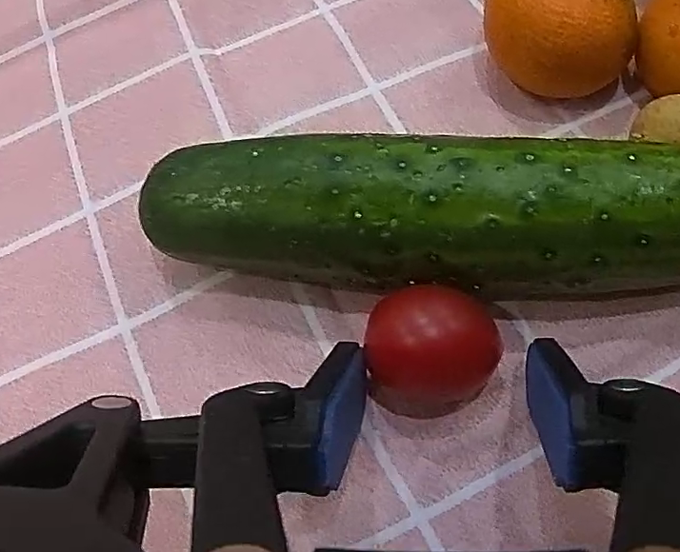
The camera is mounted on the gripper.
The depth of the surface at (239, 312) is 0.183 meters.
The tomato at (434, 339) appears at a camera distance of 0.153 meters.
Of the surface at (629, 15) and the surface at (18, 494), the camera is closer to the surface at (18, 494).
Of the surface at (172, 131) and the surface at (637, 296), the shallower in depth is the surface at (637, 296).
